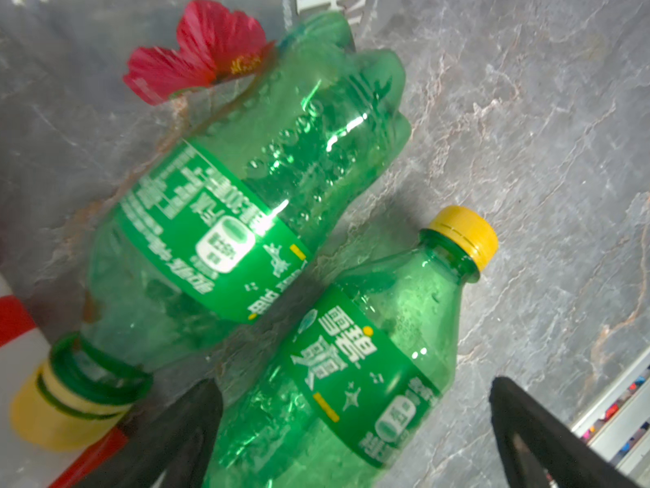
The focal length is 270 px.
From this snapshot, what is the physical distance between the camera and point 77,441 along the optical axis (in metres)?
0.096

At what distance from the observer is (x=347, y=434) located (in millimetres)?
85

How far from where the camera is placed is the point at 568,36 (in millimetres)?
165

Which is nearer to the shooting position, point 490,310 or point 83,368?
point 83,368

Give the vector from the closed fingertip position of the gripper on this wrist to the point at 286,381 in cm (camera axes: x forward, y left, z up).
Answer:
(-0.1, 2.1, 0.7)

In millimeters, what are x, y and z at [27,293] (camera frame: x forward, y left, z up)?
(130, 126, -20)

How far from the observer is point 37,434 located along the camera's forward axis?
92 millimetres

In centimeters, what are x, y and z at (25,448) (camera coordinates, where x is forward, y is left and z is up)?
(10.2, 9.9, -6.4)

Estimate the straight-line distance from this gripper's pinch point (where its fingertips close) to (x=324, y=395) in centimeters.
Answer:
1.2

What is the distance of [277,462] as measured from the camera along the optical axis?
3.45 inches

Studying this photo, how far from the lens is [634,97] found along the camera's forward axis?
17.3cm

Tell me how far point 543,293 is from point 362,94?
16.6cm

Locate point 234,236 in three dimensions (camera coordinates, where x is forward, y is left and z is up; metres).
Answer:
(0.080, 0.025, 0.002)

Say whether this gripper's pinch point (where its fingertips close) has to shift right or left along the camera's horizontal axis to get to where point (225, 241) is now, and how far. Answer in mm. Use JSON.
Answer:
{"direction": "left", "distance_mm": 36}

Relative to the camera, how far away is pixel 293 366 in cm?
9.5

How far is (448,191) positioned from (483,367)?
10.1 centimetres

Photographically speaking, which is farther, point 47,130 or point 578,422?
point 578,422

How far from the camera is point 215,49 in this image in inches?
3.89

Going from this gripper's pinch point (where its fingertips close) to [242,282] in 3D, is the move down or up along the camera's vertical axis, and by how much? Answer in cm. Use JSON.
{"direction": "up", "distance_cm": 3.9}

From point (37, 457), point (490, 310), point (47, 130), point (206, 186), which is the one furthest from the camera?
point (490, 310)

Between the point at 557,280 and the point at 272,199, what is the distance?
189 millimetres

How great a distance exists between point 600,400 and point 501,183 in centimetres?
15.6

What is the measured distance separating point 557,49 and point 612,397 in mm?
224

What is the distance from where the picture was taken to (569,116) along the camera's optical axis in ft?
0.544

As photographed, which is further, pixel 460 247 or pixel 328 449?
pixel 460 247

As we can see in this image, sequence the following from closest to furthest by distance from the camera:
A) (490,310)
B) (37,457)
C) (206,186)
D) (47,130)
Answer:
(206,186), (37,457), (47,130), (490,310)

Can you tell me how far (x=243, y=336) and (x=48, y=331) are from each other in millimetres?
80
